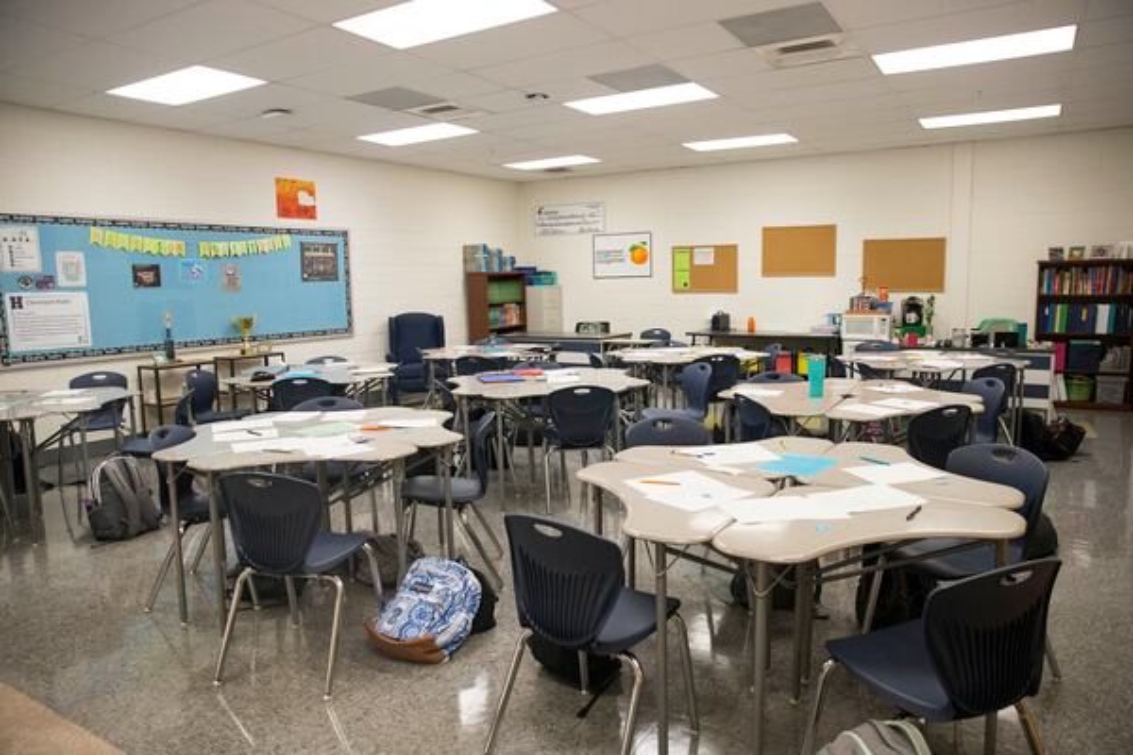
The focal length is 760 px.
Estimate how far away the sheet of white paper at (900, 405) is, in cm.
437.1
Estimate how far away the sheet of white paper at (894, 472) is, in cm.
285.5
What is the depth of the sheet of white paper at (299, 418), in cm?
427.7
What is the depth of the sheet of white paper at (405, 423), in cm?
406.6
